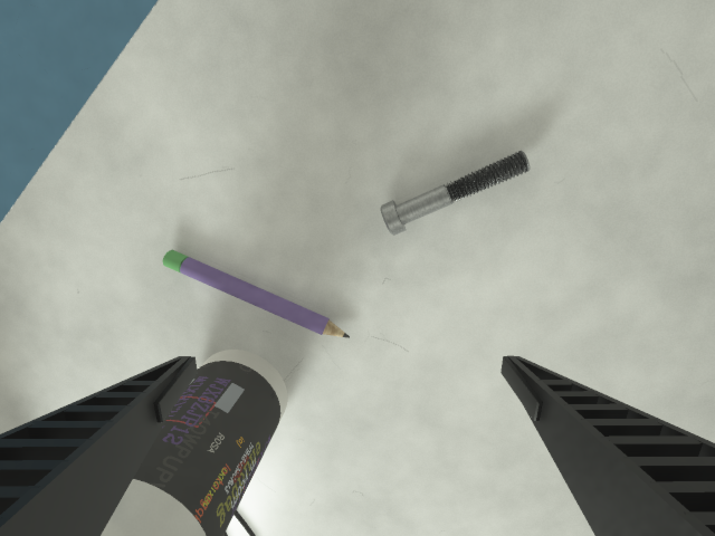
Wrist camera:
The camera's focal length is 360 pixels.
Of the two, the bolt @ x=453, y=192 and the marker @ x=251, y=294, the one nearest the camera is the bolt.
The distance from the bolt @ x=453, y=192 to the marker @ x=251, y=294 is 5.3 inches.
For the bottle @ x=205, y=451 versus the spot at pixel x=441, y=327, closer to the camera is the bottle @ x=205, y=451.
Going straight from the bottle @ x=205, y=451 to the spot at pixel x=704, y=141 covers 11.5 inches.
Going straight from the spot at pixel x=675, y=127 to the spot at pixel x=441, y=327 covers 6.2 inches.
